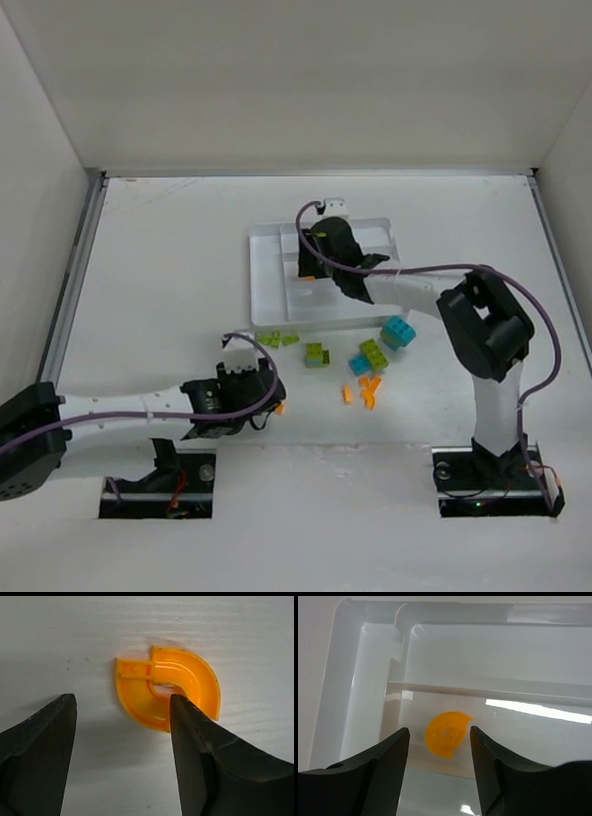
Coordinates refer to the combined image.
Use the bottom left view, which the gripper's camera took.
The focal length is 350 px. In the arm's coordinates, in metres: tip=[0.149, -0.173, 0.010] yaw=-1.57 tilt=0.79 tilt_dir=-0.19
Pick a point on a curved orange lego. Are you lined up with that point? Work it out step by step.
Curved orange lego: pixel (167, 686)
Where the gripper would land if it went straight down: (126, 699)
Gap right in the picture ≈ 0.019 m
Gap up in the picture ≈ 0.004 m
Picture right, in the arm's axes = (cos(yaw), sin(yaw)) = (cos(-1.57), sin(-1.57)) = (0.001, -1.000)
Picture up, in the arm's axes = (-sin(yaw), cos(yaw)) = (1.000, 0.001)
Move = gap right × picture right + gap up × picture up = 0.019 × (0.001, -1.000) + 0.004 × (1.000, 0.001) = (0.004, -0.019) m
New position = tip + move = (0.149, -0.173) + (0.004, -0.019) = (0.153, -0.192) m
Distance to move = √(0.004² + (-0.019)²) = 0.019 m
Lined up (within 0.02 m)? 0.019 < 0.02, so yes
